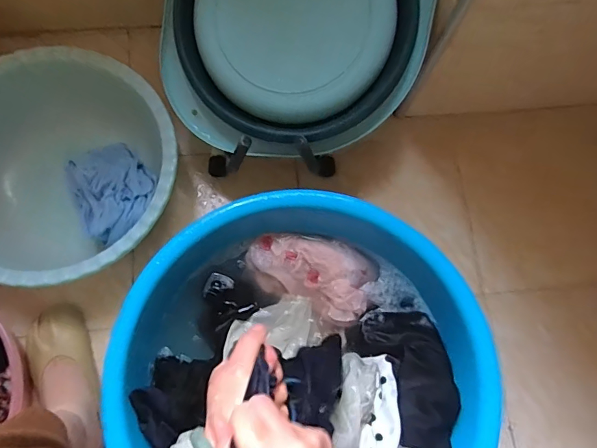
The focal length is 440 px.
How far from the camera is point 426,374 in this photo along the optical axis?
1.955ft

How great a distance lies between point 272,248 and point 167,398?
25.2 cm

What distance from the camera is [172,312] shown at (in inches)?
25.07

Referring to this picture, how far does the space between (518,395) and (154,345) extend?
58.5 cm

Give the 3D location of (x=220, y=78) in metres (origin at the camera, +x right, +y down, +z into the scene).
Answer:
(-0.112, -0.210, 0.630)

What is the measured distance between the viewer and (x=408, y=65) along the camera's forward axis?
0.618 meters

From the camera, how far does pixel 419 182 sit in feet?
2.648

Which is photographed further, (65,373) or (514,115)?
(514,115)

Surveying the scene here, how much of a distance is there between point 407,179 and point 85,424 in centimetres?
64.1

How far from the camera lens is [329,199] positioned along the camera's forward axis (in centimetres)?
61.3

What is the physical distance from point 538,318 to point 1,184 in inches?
36.28

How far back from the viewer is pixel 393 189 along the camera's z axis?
79.8 centimetres

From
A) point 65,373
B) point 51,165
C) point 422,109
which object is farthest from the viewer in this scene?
point 422,109

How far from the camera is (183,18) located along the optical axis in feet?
2.007

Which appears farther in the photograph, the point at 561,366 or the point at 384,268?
the point at 561,366

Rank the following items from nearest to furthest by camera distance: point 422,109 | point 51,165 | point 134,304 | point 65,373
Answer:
point 134,304 → point 65,373 → point 51,165 → point 422,109

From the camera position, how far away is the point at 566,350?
2.454 ft

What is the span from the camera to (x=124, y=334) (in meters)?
0.550

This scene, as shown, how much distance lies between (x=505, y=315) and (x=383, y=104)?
419mm

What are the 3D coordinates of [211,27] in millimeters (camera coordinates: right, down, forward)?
(-121, -274, 607)

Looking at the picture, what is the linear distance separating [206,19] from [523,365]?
2.412 feet

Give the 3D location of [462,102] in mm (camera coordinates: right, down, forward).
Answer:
(307, -226, 833)

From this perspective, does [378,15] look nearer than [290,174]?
Yes
